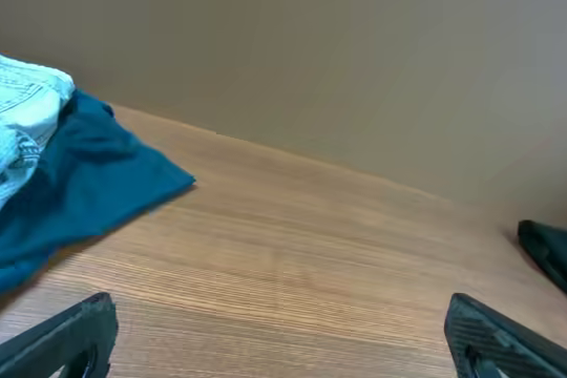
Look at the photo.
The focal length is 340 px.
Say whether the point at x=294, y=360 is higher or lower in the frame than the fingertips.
In the frame, the point at x=294, y=360 appears lower than the fingertips.
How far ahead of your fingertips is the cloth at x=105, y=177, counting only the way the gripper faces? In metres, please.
Around 0.272 m to go.
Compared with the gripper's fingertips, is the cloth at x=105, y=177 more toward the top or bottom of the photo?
The cloth at x=105, y=177 is closer to the top edge than the gripper's fingertips.
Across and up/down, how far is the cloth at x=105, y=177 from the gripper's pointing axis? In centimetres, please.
Shift 19.8 cm to the left and 8.2 cm down.
